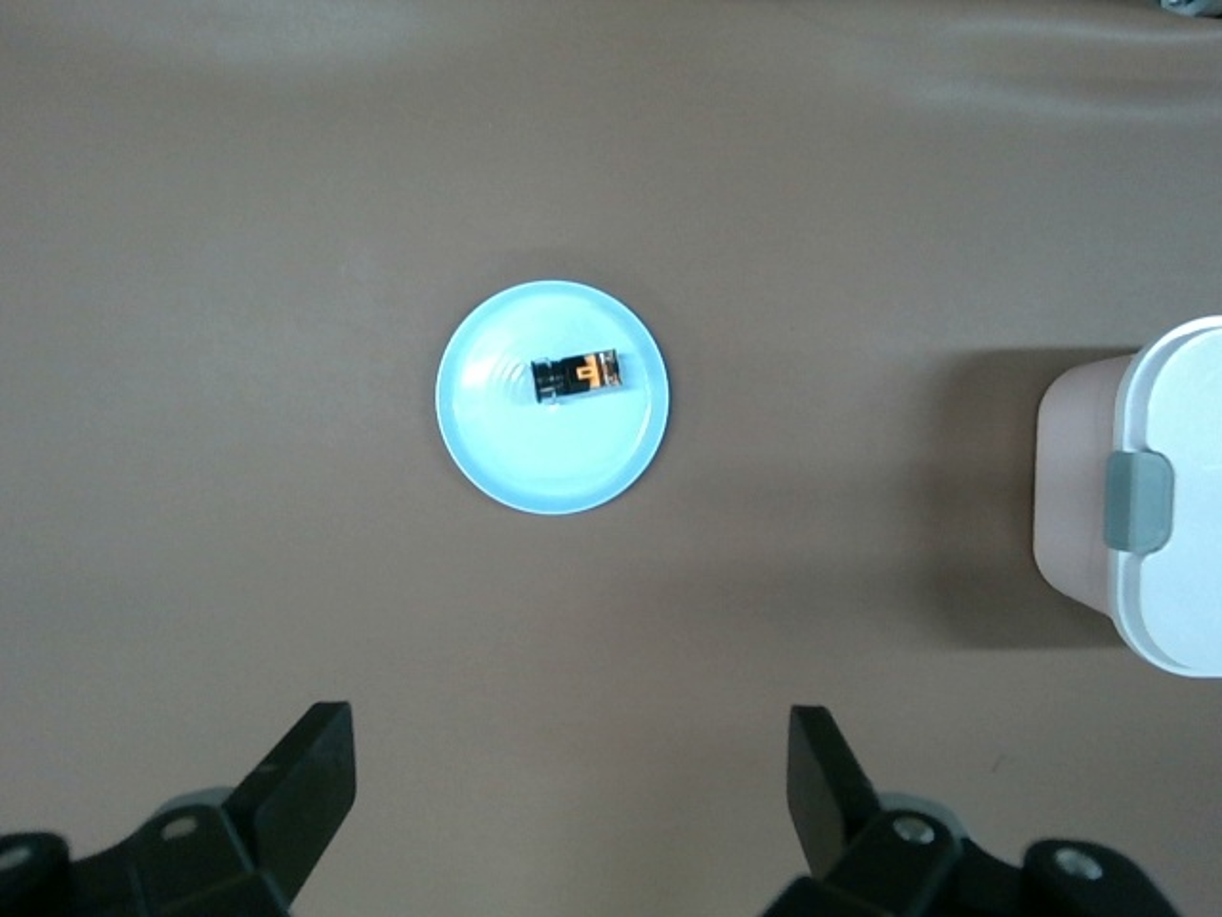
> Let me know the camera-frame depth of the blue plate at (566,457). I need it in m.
Approximately 0.608 m.
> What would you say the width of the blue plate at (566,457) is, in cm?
Approximately 18.6 cm.
